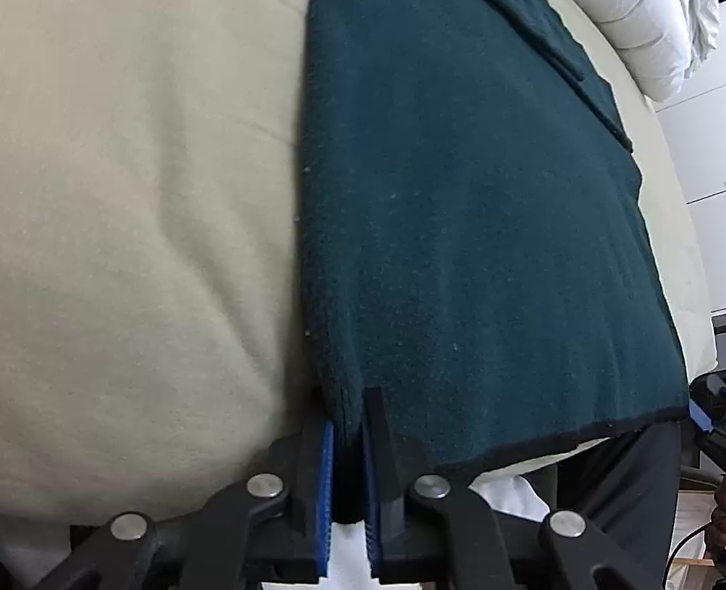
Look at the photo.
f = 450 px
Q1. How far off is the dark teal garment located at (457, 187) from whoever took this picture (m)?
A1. Roughly 0.155 m

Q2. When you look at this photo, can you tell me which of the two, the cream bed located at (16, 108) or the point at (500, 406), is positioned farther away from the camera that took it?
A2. The point at (500, 406)

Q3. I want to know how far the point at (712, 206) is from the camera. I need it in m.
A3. Roughly 1.262 m

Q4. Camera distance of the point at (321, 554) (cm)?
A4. Roughly 6.3 cm

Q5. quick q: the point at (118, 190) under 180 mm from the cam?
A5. Yes

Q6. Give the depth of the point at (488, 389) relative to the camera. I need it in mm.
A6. Roughly 135 mm

